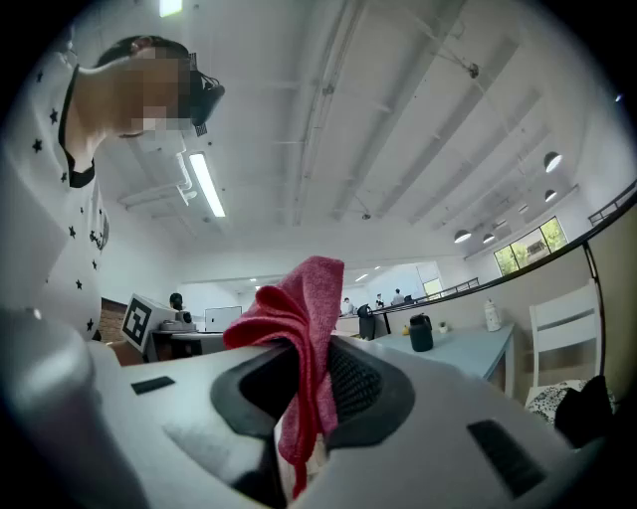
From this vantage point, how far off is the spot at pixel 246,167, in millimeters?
Close to 2112 millimeters.
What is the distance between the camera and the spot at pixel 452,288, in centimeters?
Its depth is about 429.3 centimeters.
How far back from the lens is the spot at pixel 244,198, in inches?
It's about 105.4 inches away.
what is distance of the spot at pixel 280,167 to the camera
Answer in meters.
About 2.293 meters from the camera.
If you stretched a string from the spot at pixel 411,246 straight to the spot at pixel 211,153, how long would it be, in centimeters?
Approximately 555.3 centimeters.
